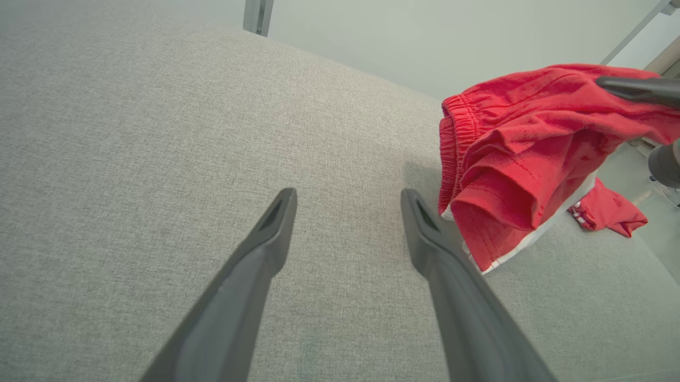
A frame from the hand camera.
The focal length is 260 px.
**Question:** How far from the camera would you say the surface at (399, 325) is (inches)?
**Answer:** 7.3

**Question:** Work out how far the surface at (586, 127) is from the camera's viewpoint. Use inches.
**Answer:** 5.7

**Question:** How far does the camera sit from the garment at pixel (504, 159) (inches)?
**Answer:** 6.0

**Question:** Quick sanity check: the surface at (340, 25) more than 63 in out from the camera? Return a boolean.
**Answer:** false

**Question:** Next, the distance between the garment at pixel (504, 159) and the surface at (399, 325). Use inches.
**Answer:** 5.3

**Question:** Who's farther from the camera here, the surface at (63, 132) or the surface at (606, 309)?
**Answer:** surface at (606, 309)

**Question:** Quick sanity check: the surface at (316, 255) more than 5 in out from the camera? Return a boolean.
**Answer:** true

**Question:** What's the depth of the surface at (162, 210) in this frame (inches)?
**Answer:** 6.6

